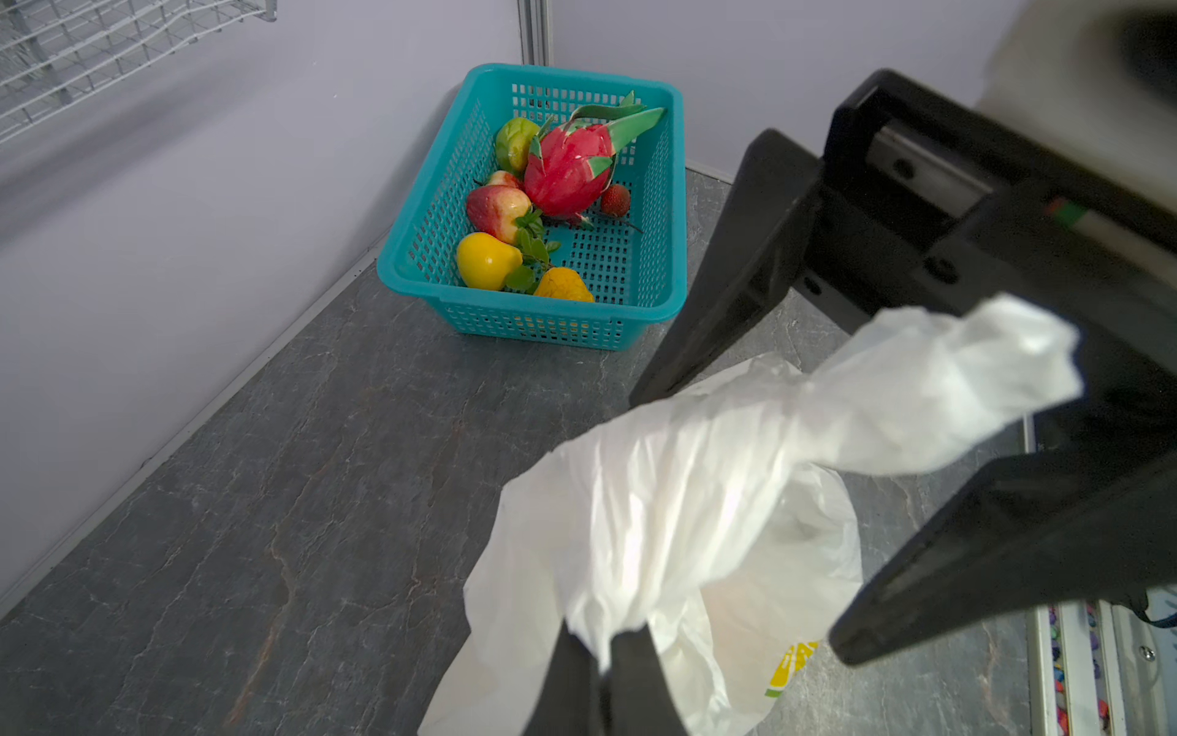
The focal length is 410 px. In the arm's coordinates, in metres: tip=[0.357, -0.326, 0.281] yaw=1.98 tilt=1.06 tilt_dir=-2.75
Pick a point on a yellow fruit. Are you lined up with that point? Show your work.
Yellow fruit: pixel (485, 259)
Spot straight below the gripper: (592, 602)
Error right in the image ≈ -0.103 m
Error up in the image ≈ 0.313 m
Image right, in the arm's axes = (cos(yaw), sin(yaw)) = (cos(1.98), sin(1.98)) = (-0.398, 0.917)
Image up, in the arm's axes = (-sin(yaw), cos(yaw)) = (-0.917, -0.398)
Move = error right × image right + error up × image up = -0.103 × (-0.398, 0.917) + 0.313 × (-0.917, -0.398) = (-0.246, -0.219) m
Target = tip + move = (0.357, -0.326) + (-0.246, -0.219) = (0.111, -0.545) m
Length of the move = √((-0.246)² + (-0.219)²) = 0.329 m
Lined up (within 0.02 m)? 0.329 ≥ 0.02, so no
